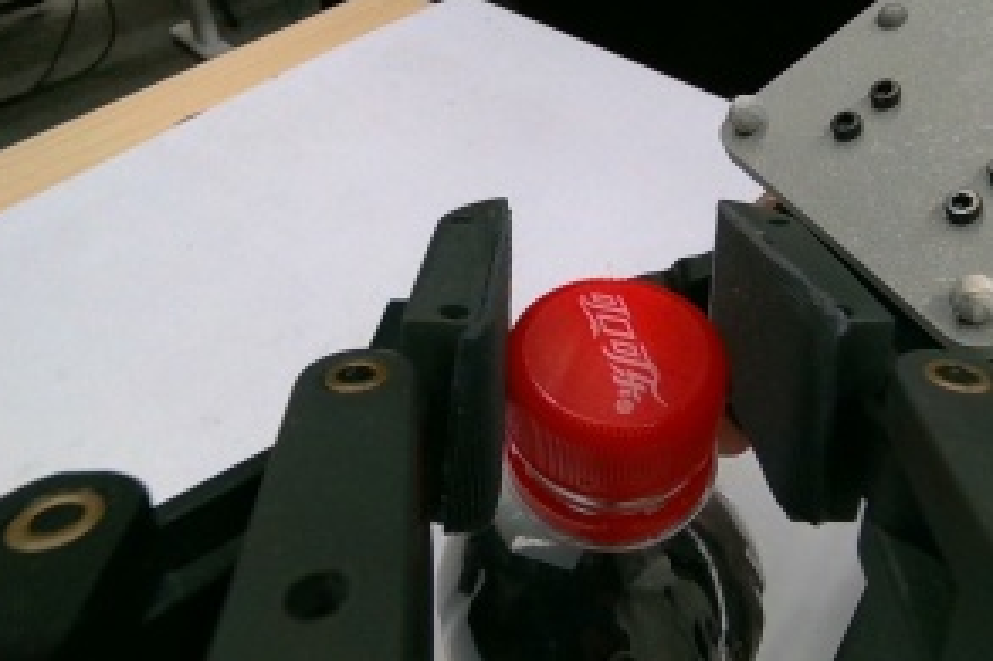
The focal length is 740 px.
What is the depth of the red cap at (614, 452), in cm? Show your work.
True size ≈ 3.5 cm
Edges: (610, 551), (622, 280)
Apparent size = √((622 − 610)² + (551 − 280)²) = 271 px
Distance from the camera = focal length × true size ÷ apparent size = 740 × 3.5 ÷ 271 = 9.6 cm
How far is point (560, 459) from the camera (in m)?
0.09
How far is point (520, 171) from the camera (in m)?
0.47
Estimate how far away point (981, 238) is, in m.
0.09
